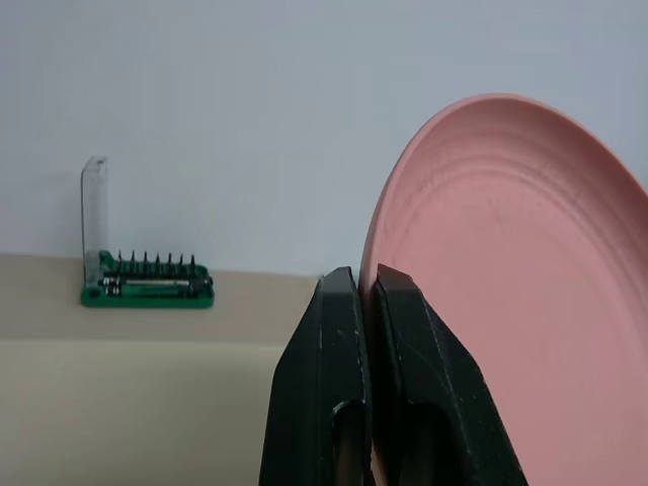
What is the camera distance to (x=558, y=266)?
0.17m

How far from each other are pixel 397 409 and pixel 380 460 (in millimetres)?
16

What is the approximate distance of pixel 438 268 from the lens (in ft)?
0.44

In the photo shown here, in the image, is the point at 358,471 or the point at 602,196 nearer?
the point at 358,471

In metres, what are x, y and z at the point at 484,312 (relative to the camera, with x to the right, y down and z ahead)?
(0.056, 0.023, 0.139)

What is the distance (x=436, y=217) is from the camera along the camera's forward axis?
0.466 ft

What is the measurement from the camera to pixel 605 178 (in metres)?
0.18

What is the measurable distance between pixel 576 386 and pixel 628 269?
74mm

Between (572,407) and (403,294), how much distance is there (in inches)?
4.54

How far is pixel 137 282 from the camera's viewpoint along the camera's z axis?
52.2cm

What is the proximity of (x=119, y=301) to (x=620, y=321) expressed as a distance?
1.683 feet

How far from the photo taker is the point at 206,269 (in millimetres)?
604

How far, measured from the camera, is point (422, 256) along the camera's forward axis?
5.25 inches

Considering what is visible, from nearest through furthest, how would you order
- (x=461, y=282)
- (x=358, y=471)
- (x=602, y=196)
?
(x=358, y=471), (x=461, y=282), (x=602, y=196)

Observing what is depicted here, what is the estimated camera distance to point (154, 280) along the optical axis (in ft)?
1.76

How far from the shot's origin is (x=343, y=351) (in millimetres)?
65

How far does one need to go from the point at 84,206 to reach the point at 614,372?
1.827 ft

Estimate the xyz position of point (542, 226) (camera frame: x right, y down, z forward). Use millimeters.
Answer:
(95, -8, 173)

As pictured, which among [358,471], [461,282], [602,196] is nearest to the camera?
[358,471]

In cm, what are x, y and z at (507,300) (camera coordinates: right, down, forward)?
(6.8, 2.0, 14.7)

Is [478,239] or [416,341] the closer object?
[416,341]

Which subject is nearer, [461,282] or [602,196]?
[461,282]
